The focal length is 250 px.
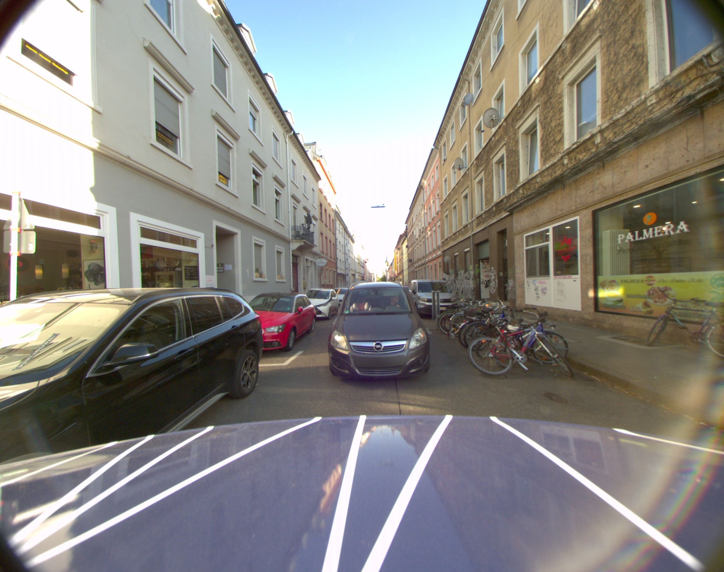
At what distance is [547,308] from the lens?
8.90m

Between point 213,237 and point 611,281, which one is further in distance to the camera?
point 213,237

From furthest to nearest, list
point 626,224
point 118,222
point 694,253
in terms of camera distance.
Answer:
point 694,253
point 626,224
point 118,222

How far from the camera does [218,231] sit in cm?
959

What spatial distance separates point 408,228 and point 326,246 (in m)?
29.9

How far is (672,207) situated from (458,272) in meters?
14.3

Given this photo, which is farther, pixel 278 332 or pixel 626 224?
pixel 626 224

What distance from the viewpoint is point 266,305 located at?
838 cm

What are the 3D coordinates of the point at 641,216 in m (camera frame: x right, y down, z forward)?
(7.41, -1.92, 6.77)

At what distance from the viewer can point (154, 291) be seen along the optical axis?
8.43 metres

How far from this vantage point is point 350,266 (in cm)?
5075

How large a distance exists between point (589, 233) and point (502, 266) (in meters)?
5.80

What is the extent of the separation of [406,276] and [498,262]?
48590 mm

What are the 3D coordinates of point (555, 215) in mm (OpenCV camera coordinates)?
(6269, -2405, 8306)

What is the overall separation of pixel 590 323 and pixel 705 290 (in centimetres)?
262

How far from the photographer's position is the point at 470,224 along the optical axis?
16.5 metres

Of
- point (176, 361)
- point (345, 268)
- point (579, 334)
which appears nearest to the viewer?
point (176, 361)

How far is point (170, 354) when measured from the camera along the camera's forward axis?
8.08 feet

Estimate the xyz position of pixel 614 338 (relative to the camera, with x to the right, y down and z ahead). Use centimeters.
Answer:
(622, 122, 629)

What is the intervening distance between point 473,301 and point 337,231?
79.8ft

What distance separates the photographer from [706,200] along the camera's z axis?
550cm

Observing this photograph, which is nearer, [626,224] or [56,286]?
[626,224]

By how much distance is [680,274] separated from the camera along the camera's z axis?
8927 millimetres
